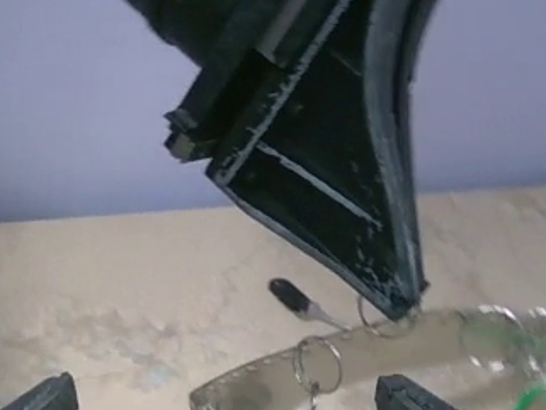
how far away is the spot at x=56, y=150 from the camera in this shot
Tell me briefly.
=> Estimated at 74.5cm.
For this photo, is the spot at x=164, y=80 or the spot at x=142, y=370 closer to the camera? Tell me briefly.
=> It looks like the spot at x=142, y=370 is nearer.
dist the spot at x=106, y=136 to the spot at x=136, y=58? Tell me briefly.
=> They're about 8.9cm apart.
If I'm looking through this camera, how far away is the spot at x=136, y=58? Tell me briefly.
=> Looks like 71.3cm.
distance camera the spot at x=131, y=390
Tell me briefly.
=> Looks like 56.1cm.
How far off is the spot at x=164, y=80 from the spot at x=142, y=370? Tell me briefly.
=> It's about 29.6cm.
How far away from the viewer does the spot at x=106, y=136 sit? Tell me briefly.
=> 74.9cm.
